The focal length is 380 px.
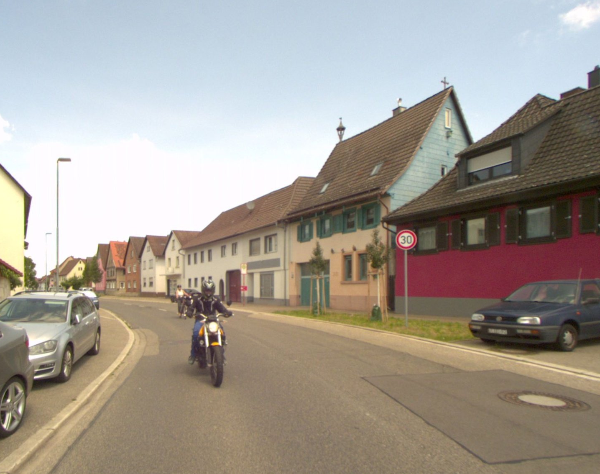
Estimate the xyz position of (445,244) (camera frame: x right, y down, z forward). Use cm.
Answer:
(566, 44, 1747)

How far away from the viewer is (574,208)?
553 inches

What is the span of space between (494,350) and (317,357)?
3994 millimetres

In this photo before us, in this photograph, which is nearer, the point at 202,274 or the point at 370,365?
the point at 370,365

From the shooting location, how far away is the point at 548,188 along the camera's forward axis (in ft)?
45.7

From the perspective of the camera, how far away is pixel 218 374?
5.40 m

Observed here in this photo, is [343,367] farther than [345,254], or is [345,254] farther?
[345,254]

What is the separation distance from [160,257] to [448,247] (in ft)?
146

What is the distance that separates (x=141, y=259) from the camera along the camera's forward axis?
194 feet

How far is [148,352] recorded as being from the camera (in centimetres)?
937

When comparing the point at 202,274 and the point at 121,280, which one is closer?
the point at 202,274

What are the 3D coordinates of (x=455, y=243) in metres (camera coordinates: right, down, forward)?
(5.90, 0.40, 17.03)

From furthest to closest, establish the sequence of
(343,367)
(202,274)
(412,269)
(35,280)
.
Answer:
(35,280)
(202,274)
(412,269)
(343,367)

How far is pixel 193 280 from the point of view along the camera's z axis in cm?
4193

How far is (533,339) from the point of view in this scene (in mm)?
8348

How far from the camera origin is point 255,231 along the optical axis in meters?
31.2

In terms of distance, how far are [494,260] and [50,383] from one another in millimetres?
15239

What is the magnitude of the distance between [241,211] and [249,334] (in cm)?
2636

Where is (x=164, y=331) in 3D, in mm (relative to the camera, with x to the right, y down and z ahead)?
(-5465, 3723, 14168)

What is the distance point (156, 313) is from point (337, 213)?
1268 centimetres

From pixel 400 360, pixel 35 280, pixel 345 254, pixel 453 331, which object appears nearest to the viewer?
pixel 400 360

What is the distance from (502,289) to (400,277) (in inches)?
176

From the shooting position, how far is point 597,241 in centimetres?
1350
